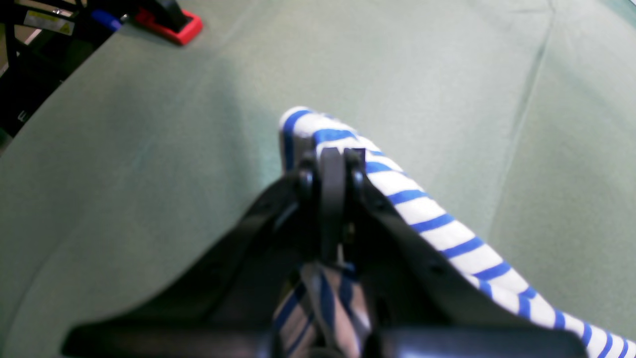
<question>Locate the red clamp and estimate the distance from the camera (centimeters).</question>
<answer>(x=172, y=23), 22.3 centimeters</answer>
